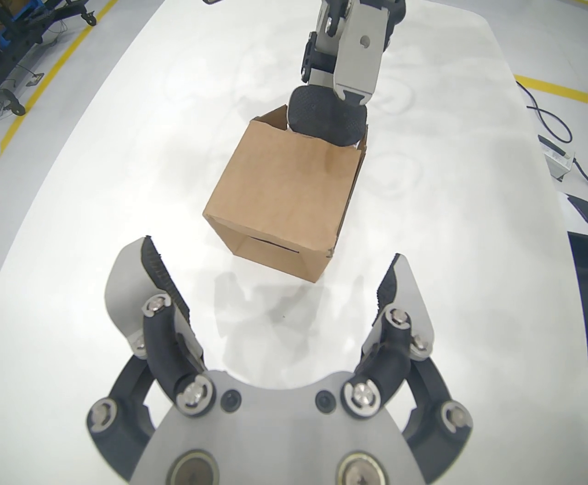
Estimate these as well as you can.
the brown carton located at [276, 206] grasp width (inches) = 3.2
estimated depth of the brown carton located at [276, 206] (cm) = 13.4
